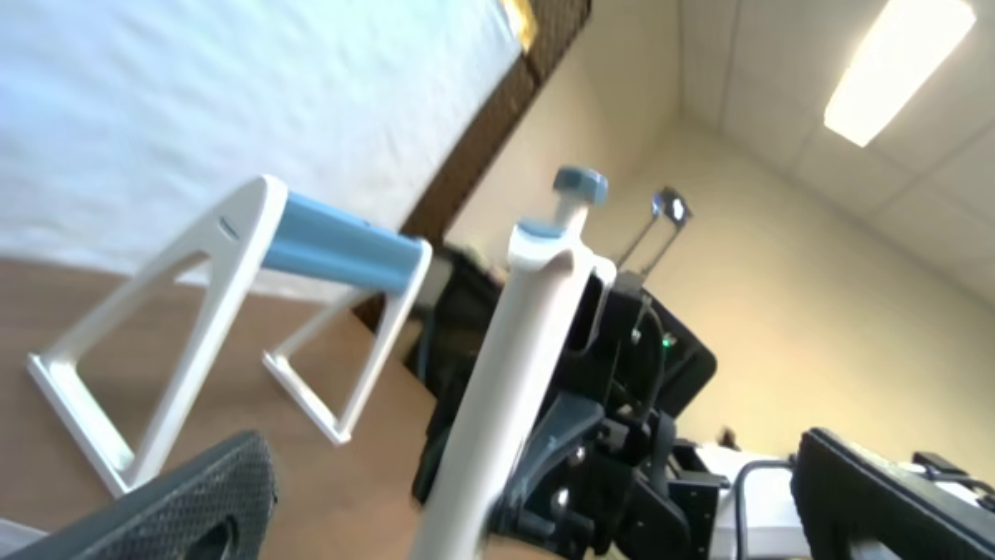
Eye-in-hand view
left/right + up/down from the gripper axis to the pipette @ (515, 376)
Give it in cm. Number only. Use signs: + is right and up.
(-0.6, -3.2)
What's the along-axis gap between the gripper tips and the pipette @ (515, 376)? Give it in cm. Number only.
6.4
